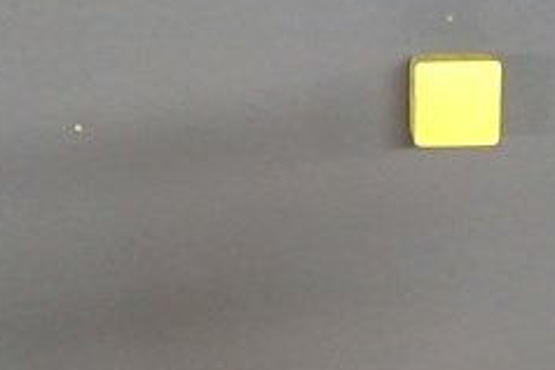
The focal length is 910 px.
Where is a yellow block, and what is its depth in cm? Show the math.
Pixel: (453, 87)
Edges: (455, 55), (455, 146)
Size in the image = 146 - 55 = 91 px
Physical size: about 5.2 cm
Distance = focal length * physical size / size in the image = 910 * 5.2 / 91 = 52.0 cm
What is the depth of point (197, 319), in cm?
62.9
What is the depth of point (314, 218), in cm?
59.9
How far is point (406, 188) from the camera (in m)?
0.588
